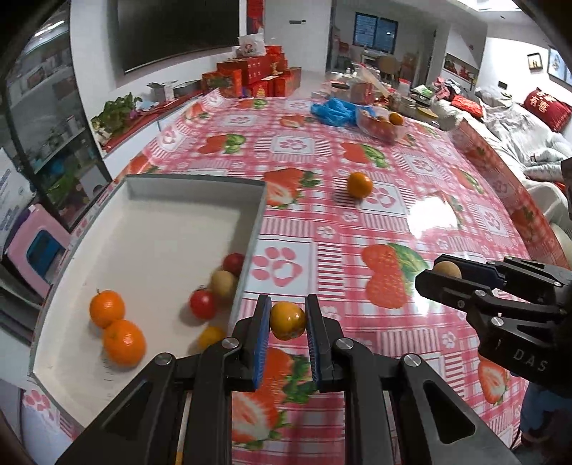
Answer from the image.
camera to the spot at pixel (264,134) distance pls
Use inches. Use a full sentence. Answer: The spot at pixel (264,134) has a depth from the camera of 15.1 inches.
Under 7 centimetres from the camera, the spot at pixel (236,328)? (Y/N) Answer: N.
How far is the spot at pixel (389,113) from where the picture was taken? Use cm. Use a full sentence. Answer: The distance between the lens and the spot at pixel (389,113) is 41.1 centimetres.
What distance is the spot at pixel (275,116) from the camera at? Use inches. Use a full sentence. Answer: From the viewpoint of this photo, the spot at pixel (275,116) is 17.8 inches away.
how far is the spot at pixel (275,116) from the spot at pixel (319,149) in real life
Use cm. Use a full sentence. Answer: Going straight from the spot at pixel (319,149) to the spot at pixel (275,116) covers 19.1 centimetres.
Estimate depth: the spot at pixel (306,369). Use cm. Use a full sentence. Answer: Measured from the camera, the spot at pixel (306,369) is 15.3 centimetres away.
